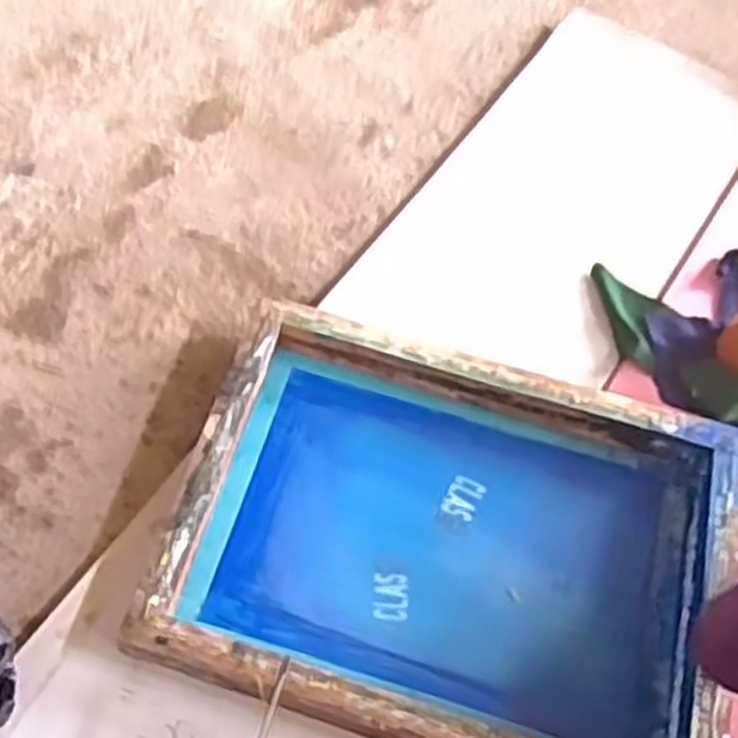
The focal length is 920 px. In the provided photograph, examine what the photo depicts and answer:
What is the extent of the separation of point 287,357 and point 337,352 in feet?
0.156

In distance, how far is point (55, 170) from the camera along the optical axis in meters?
0.983

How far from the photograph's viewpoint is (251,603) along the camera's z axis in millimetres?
735

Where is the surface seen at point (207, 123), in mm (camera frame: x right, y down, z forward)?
(-187, -272, 1052)

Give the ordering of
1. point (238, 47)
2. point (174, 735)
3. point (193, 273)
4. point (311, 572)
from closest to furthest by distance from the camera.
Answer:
point (174, 735) → point (311, 572) → point (193, 273) → point (238, 47)

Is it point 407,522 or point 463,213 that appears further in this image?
point 463,213

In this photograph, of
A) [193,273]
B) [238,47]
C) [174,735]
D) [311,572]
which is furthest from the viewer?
[238,47]

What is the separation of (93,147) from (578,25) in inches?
23.92

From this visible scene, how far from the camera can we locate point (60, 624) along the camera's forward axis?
0.695 metres

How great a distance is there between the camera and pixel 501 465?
844 millimetres

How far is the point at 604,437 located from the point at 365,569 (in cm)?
25.1

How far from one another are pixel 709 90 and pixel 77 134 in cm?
73.2

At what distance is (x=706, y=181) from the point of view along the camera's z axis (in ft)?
3.545

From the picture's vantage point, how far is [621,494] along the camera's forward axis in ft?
2.771

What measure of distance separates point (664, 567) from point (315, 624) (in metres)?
0.304

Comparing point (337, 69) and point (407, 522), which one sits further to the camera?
point (337, 69)

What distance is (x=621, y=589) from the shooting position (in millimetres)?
792

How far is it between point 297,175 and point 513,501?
0.439 metres

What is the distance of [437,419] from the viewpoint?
0.859 m

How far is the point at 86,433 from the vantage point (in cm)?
80.9

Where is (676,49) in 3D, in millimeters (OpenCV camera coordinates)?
(360, -376, 1205)

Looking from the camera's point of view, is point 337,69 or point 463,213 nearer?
point 463,213

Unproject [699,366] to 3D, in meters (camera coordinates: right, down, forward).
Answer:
(0.303, 0.003, 0.911)
